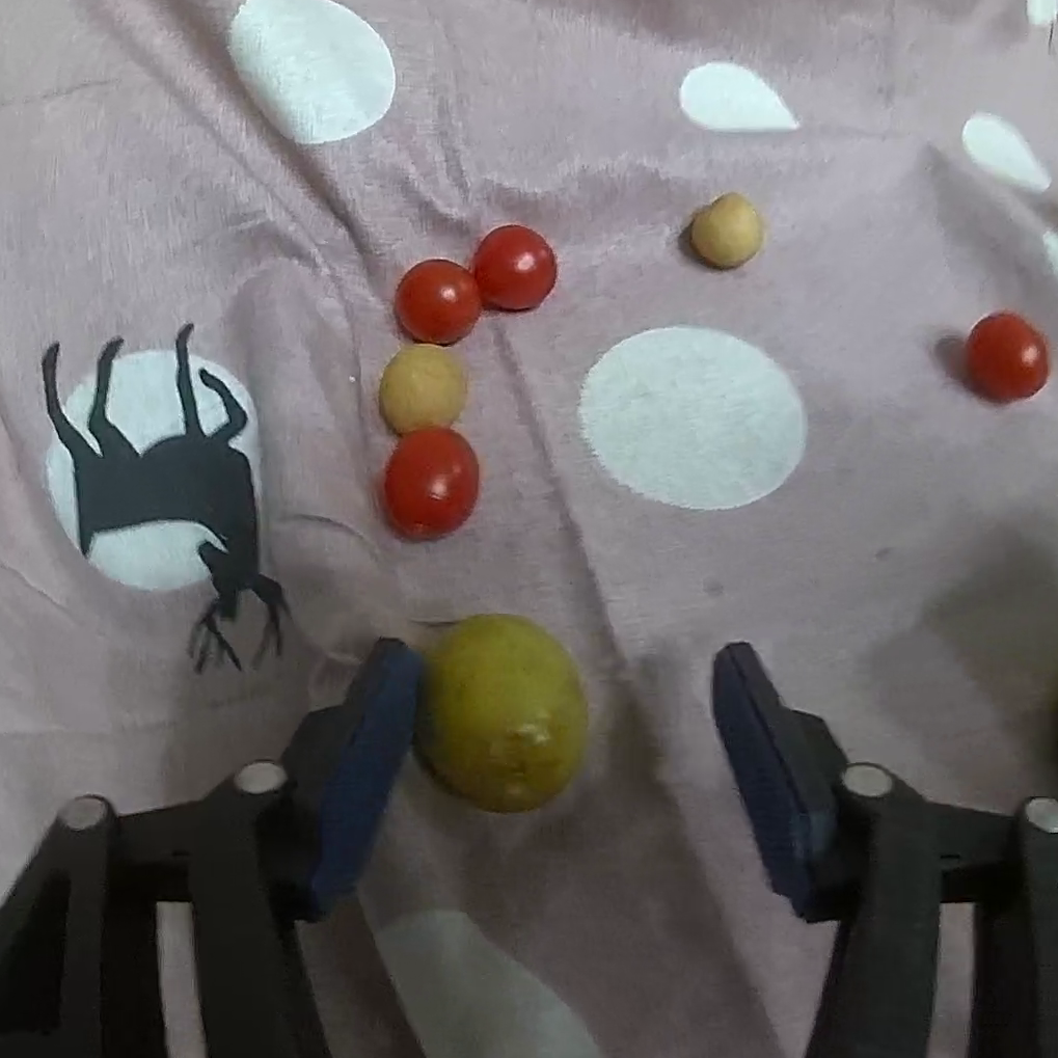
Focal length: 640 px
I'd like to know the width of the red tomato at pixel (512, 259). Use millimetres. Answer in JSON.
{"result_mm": 28}
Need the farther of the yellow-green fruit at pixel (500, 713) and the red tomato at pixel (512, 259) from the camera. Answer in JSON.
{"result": "red tomato"}
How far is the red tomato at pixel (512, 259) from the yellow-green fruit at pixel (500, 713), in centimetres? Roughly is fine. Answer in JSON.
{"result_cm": 15}
